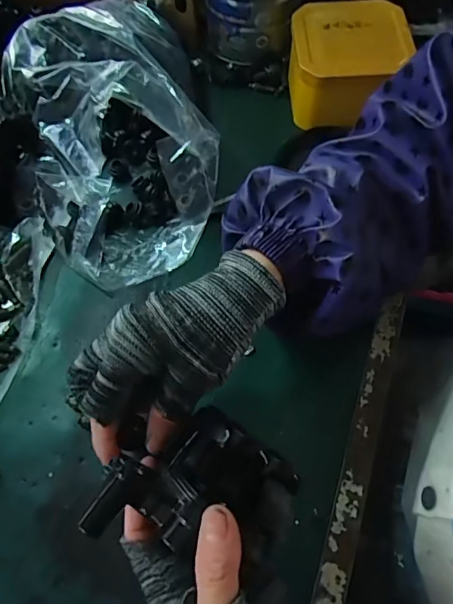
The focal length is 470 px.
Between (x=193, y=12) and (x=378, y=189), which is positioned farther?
(x=193, y=12)

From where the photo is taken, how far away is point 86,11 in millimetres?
445

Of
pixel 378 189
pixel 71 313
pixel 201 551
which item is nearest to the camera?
pixel 201 551

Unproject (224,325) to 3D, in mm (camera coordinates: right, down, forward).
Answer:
(-1, 12, 234)

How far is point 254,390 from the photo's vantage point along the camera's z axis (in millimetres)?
341

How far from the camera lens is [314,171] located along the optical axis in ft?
0.925

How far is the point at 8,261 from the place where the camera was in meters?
0.376

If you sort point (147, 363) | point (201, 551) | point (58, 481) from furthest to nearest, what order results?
point (58, 481) > point (147, 363) > point (201, 551)

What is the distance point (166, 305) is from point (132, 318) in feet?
0.058

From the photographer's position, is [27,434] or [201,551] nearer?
[201,551]

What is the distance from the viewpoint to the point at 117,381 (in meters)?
0.227

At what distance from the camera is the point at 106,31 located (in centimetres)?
41.6

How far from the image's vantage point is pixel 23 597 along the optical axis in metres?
0.280

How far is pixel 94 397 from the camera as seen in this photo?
0.227 meters

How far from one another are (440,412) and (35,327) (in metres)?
0.292

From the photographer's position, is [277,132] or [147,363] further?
[277,132]

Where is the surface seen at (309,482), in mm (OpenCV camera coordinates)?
(55, 120, 310)

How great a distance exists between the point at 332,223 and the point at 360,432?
0.521 ft

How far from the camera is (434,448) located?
268 mm

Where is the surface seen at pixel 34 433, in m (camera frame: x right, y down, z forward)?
(-0.136, 0.093, 0.327)

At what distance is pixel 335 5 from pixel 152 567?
1.538 feet

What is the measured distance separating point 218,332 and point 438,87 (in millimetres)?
188

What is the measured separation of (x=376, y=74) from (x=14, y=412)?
15.43 inches
